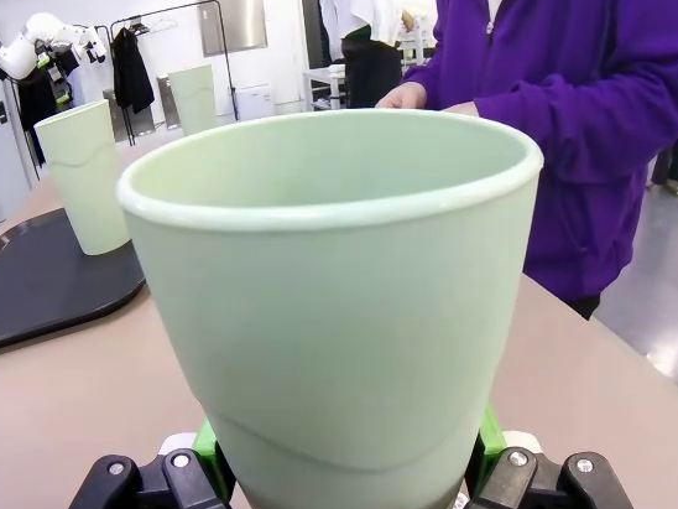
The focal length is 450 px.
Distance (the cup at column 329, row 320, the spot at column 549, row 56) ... 548 mm
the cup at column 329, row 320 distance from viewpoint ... 60 mm
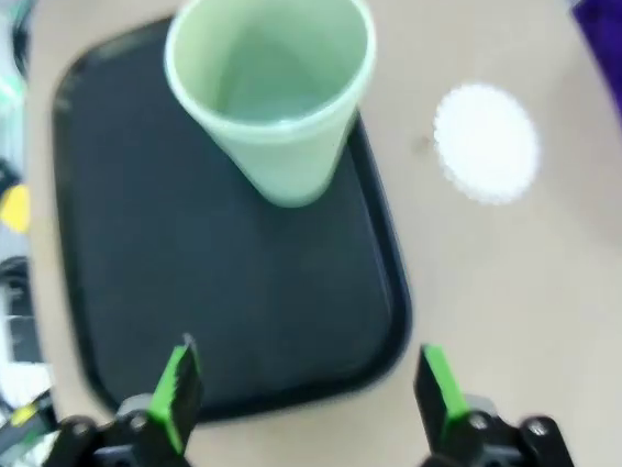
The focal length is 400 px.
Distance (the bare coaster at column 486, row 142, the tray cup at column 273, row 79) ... 181 mm
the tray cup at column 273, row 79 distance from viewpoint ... 245 mm
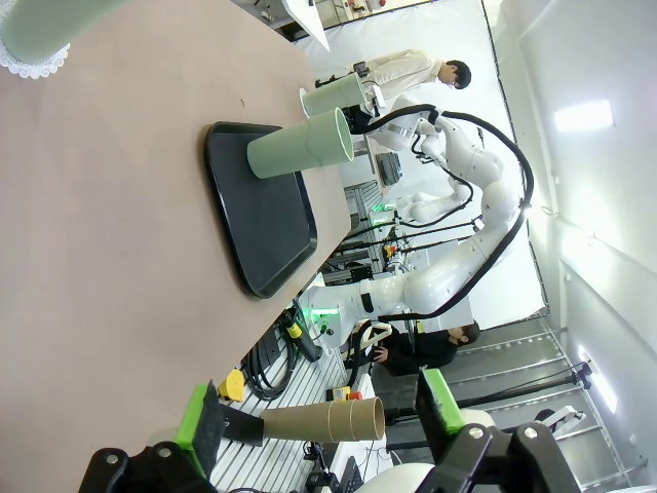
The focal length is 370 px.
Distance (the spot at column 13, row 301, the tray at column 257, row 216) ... 417 mm
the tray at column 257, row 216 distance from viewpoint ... 579 mm
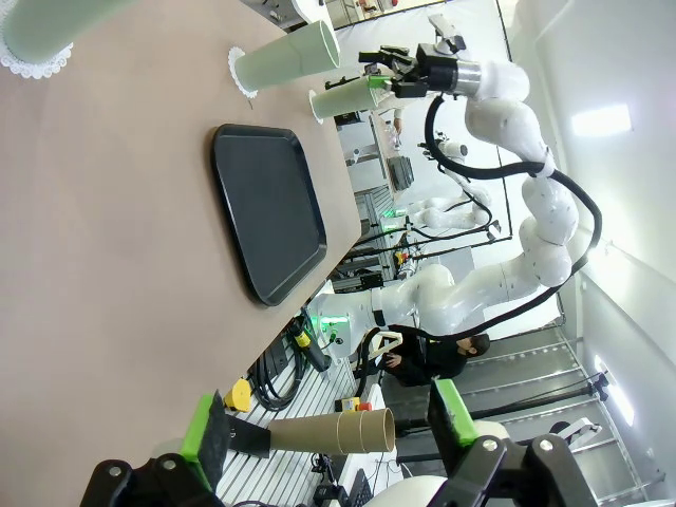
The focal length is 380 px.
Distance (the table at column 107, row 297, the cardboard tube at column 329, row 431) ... 507 mm
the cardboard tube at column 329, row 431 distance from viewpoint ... 654 mm
